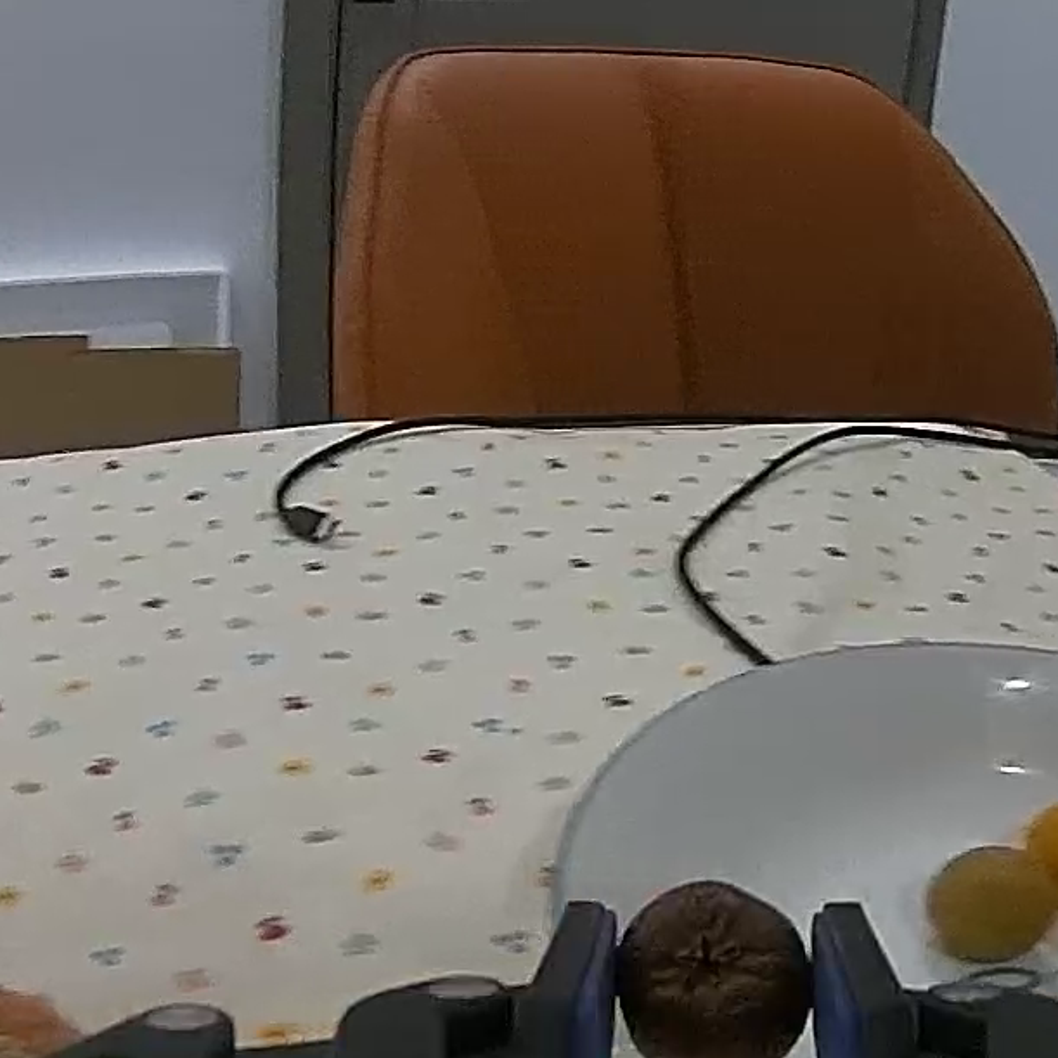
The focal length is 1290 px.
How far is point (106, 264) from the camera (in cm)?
151.7
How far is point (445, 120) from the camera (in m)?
0.60
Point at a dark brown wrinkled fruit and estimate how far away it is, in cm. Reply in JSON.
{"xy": [714, 977], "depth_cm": 13.6}
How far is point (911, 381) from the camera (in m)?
0.78
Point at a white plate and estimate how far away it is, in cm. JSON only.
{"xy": [819, 755], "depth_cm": 30.0}
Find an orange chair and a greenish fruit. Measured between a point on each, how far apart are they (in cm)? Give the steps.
Orange chair: pixel (681, 250), depth: about 72.7 cm
Greenish fruit: pixel (986, 899), depth: about 26.4 cm
Gap across the image: about 28.9 cm
Depth gap = 72.7 - 26.4 = 46.3 cm
Straight-line distance = sqrt(gap across the image^2 + depth gap^2) = sqrt(28.9^2 + 46.3^2) = 54.6 cm
